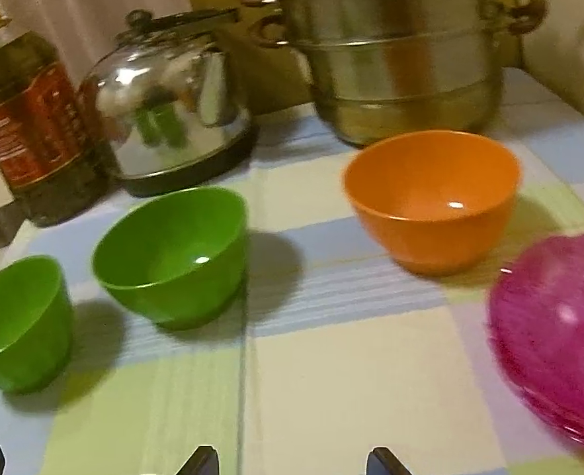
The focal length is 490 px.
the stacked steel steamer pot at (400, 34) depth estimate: 505 millimetres
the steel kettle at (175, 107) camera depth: 620 millimetres
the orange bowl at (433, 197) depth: 463 millimetres
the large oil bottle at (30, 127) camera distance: 615 millimetres
